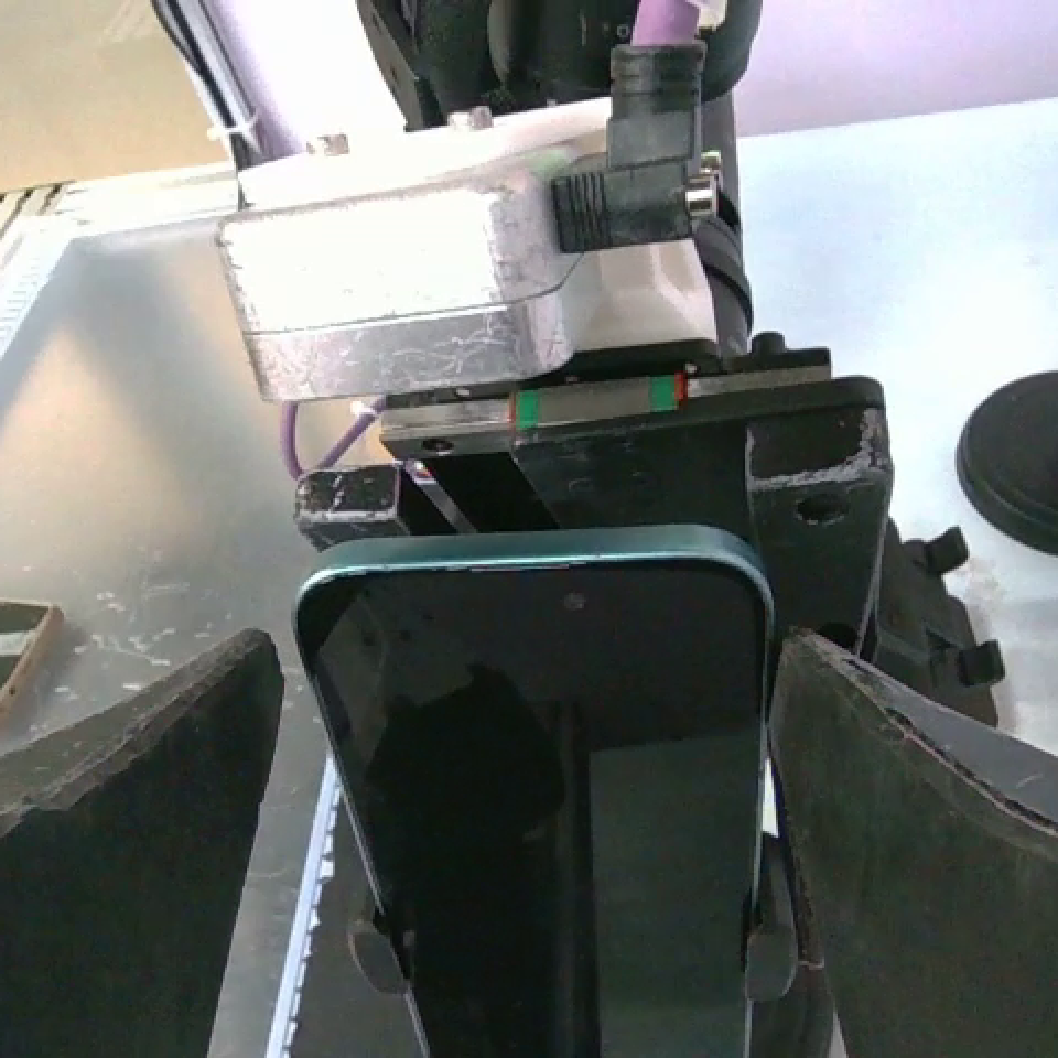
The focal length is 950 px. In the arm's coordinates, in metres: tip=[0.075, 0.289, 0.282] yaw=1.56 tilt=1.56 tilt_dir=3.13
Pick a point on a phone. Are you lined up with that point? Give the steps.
Phone: at (538, 662)
Spot straight below the gripper: (670, 1019)
Offset right in the picture ≈ 0.003 m
Offset up in the picture ≈ -0.005 m (measured parallel to the ground, though from here the point appears above the landing spot)
Picture right, in the arm's axes = (cos(yaw), sin(yaw)) = (cos(1.56), sin(1.56)) = (0.011, 1.000)
Picture up, in the arm's axes = (-sin(yaw), cos(yaw)) = (-1.000, 0.011)
Move = offset right × picture right + offset up × picture up = 0.003 × (0.011, 1.000) + (-0.005) × (-1.000, 0.011) = (0.005, 0.003) m
Goal = tip + move = (0.075, 0.289) + (0.005, 0.003) = (0.080, 0.292) m
Length of the move = √(0.005² + 0.003²) = 0.006 m
Lined up (within 0.02 m)? 0.006 < 0.02, so yes
